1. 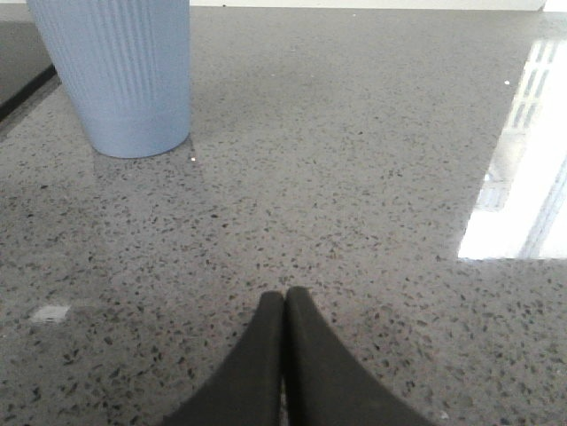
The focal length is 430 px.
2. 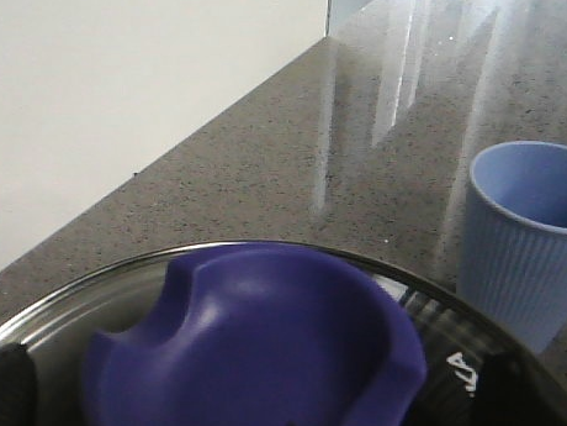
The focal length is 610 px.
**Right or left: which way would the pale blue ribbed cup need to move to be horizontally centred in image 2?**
Left.

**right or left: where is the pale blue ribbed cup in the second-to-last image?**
Left.

